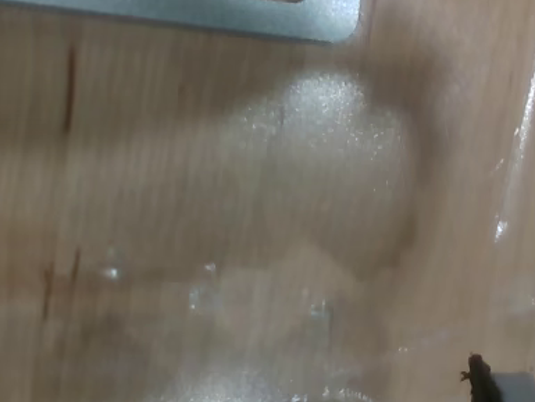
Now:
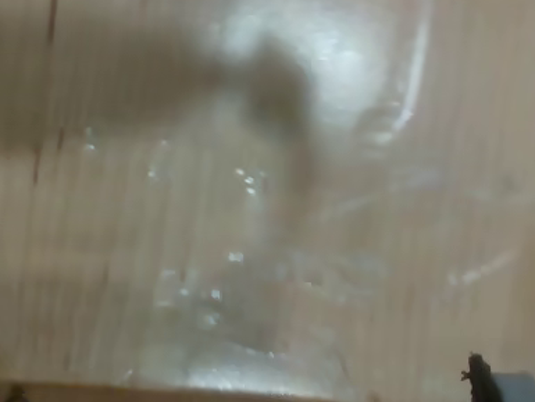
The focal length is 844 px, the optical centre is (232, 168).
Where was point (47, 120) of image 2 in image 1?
[60, 239]
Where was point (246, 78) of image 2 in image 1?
[308, 183]
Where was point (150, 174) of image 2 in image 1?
[188, 303]
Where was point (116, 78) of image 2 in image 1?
[145, 186]
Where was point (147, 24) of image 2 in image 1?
[186, 119]
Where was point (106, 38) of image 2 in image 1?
[134, 136]
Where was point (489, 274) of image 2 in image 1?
out of view
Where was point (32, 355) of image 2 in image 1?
out of view
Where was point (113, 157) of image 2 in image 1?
[141, 283]
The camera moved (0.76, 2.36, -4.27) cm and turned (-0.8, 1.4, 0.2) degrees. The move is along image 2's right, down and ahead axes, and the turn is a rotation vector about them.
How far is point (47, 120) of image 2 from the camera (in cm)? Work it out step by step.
Same point in image 1: (60, 239)
Lens distortion: small
Corrected for the turn = (60, 239) rotated by (0.8, -1.4, -0.2) degrees = (39, 228)
Disparity in y = 228 - 120 = 108 px
Pixels from centre = 228 - 168 = 60 px
Depth = (focal length * move down - pixels from centre * move ahead) / disparity = (844 * 2.36 - 60 * (-4.27)) / 108 = (1991.84 - (-256.2)) / 108 = 2248.04 / 108 = 20.8 cm
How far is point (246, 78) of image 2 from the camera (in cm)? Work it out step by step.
Same point in image 1: (308, 183)
Lens distortion: small
Corrected for the turn = (308, 183) rotated by (0.8, -1.4, -0.2) degrees = (287, 171)
Disparity in y = 171 - 78 = 93 px
Pixels from centre = 171 - 168 = 3 px
Depth = (focal length * move down - pixels from centre * move ahead) / disparity = (844 * 2.36 - 3 * (-4.27)) / 93 = (1991.84 - (-12.81)) / 93 = 2004.65 / 93 = 21.6 cm
